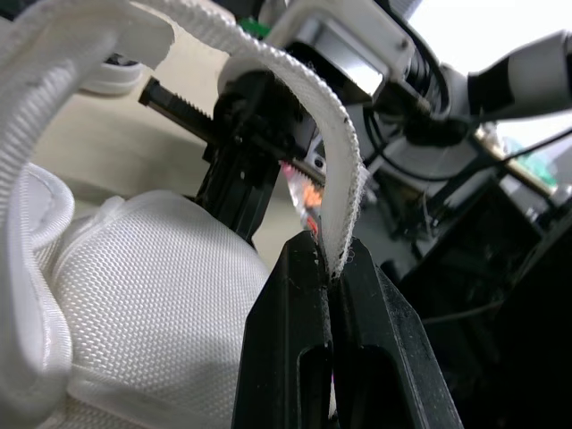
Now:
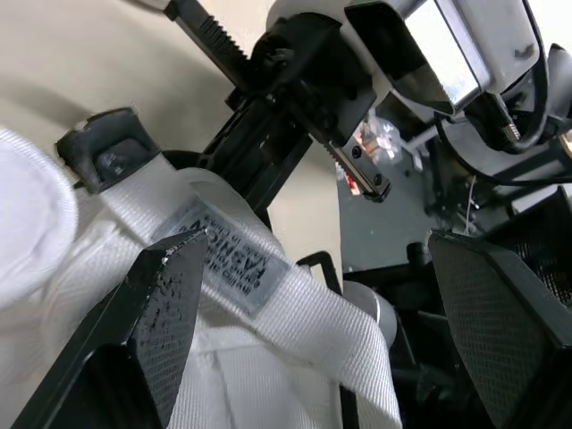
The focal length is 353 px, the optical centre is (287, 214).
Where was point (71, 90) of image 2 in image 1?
[73, 172]
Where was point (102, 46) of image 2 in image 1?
[89, 135]
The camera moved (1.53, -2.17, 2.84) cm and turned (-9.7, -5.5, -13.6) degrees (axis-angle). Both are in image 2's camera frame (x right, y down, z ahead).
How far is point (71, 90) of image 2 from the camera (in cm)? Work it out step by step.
Match in image 1: (73, 172)
Lens distortion: small
Corrected for the turn = (73, 172) rotated by (9.7, 5.5, 13.6) degrees = (131, 68)
Disparity in x = 131 − 71 = 60 px
Pixels from centre = 131 − 287 = -156 px
Depth = (focal length × move right − pixels from centre × move ahead) / disparity = (353 × 1.53 − (-156) × 2.84) / 60 = (540.09 − (-443.04)) / 60 = 983.13 / 60 = 16.4 cm
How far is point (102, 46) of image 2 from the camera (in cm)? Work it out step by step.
Match in image 1: (89, 135)
Lens distortion: small
Corrected for the turn = (89, 135) rotated by (9.7, 5.5, 13.6) degrees = (151, 33)
Disparity in x = 151 − 102 = 49 px
Pixels from centre = 151 − 287 = -136 px
Depth = (focal length × move right − pixels from centre × move ahead) / disparity = (353 × 1.53 − (-136) × 2.84) / 49 = (540.09 − (-386.24)) / 49 = 926.33 / 49 = 18.9 cm
